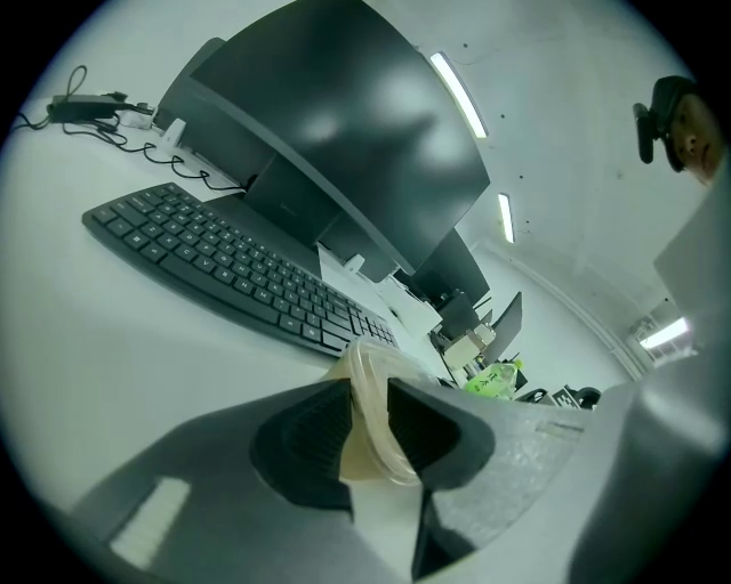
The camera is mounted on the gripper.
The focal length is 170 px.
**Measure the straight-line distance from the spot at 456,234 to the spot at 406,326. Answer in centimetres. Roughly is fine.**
Estimated: 60 centimetres.

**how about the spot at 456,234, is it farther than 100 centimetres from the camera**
no

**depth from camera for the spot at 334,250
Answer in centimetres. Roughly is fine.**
The spot at 334,250 sits about 45 centimetres away.

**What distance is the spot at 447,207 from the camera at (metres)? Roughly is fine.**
0.31 metres, roughly.

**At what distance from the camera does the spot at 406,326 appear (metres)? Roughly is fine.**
Estimated at 0.50 metres.

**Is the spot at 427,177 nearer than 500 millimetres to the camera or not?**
yes

